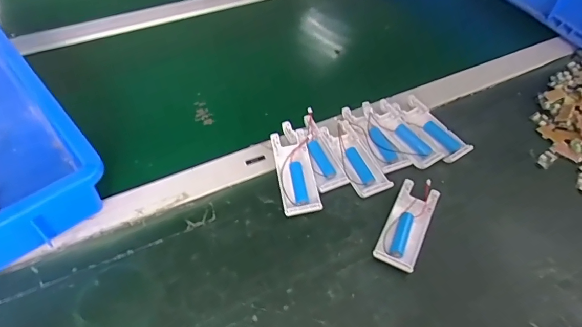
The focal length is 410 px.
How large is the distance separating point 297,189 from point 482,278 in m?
0.20

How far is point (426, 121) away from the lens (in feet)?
1.71

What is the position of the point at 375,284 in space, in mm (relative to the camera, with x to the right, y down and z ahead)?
(81, 115, 389)

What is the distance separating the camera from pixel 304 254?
406mm

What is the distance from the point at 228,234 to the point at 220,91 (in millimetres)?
839

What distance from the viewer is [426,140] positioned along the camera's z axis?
49.6 cm

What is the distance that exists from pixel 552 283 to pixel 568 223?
8.7cm

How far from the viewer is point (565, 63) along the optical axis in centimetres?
63.2

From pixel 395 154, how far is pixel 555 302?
0.690 feet

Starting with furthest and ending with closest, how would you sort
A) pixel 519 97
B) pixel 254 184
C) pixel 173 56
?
pixel 173 56 > pixel 519 97 > pixel 254 184

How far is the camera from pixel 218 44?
112.6cm

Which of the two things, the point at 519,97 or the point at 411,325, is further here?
the point at 519,97

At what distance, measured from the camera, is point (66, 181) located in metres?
0.36

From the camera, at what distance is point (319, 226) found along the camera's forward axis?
16.82 inches

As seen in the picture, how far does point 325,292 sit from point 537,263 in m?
0.21

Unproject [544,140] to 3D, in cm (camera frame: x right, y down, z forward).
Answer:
(32.6, -2.9, 52.4)

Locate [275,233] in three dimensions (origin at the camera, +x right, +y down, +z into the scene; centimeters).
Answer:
(-1.6, 7.1, 41.8)

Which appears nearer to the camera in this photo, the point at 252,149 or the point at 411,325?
the point at 411,325

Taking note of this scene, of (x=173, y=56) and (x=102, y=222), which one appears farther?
(x=173, y=56)

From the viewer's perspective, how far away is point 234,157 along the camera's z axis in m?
0.48

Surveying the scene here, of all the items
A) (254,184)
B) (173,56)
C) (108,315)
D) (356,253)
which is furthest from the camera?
(173,56)

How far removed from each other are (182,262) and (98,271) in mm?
78

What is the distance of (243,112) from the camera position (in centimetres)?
121.6
